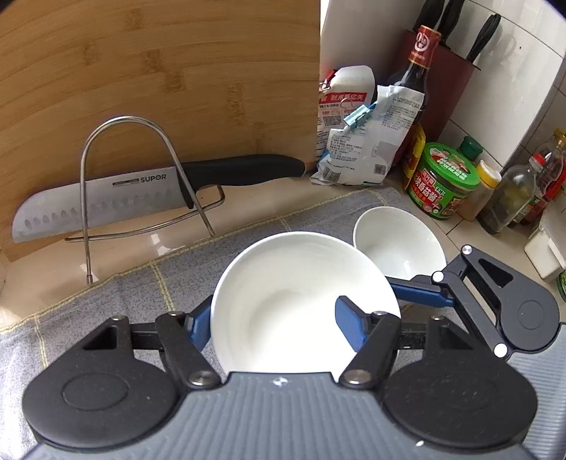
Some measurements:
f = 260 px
large bamboo cutting board position in the image: column 159, row 88
depth excess of the spot at pixel column 406, row 224 over the spot at pixel column 245, row 42: 0.089 m
nearer the camera, the spot at pixel column 321, row 264 or the clipped white packet: The spot at pixel column 321, row 264
estimated depth of the green-lidded jar at column 442, row 180: 0.307 m
camera depth of the spot at pixel column 219, row 164: 0.217 m
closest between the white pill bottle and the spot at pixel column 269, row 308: White pill bottle not visible
